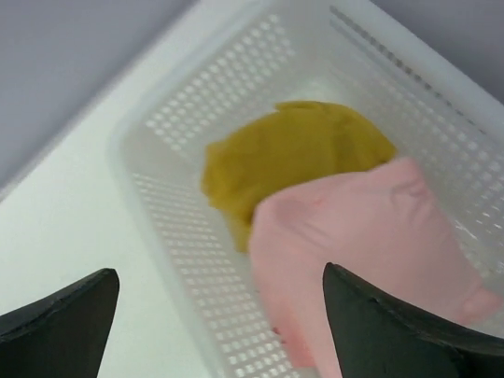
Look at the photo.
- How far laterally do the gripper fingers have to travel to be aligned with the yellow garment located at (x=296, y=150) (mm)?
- 61 millimeters right
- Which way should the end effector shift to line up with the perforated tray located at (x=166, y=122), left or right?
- left
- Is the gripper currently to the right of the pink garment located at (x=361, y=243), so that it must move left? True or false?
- false
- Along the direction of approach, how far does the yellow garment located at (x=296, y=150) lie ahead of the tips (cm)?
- about 17.3 centimeters
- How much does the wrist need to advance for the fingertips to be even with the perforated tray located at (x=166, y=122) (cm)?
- about 23.4 centimeters
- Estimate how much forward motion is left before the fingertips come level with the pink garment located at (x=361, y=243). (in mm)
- about 77 millimeters
